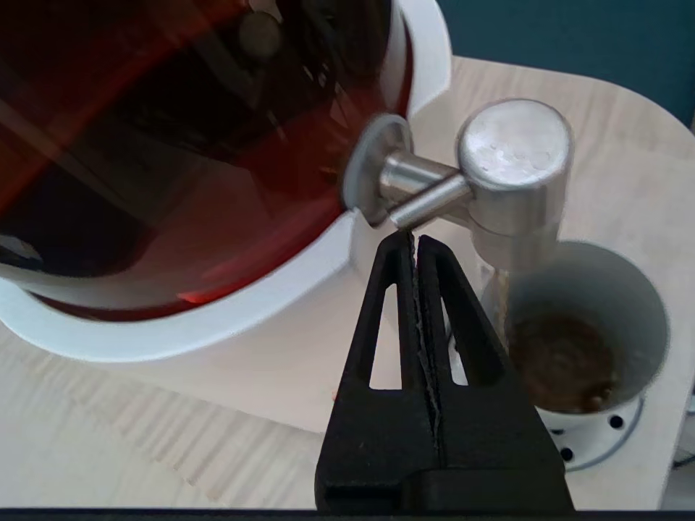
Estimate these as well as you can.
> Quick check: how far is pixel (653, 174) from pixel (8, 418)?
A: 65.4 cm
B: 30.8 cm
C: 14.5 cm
A
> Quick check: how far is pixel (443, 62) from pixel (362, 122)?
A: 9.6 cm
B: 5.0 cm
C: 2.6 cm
B
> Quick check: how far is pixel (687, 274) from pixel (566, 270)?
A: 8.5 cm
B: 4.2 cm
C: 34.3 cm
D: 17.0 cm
D
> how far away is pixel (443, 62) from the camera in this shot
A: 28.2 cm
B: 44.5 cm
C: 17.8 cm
C
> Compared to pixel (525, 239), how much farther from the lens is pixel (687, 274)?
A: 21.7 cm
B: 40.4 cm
A
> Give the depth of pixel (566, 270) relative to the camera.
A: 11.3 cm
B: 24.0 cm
B
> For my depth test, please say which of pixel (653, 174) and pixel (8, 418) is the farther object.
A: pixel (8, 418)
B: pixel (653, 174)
A
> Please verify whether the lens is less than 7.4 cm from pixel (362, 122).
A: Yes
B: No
B
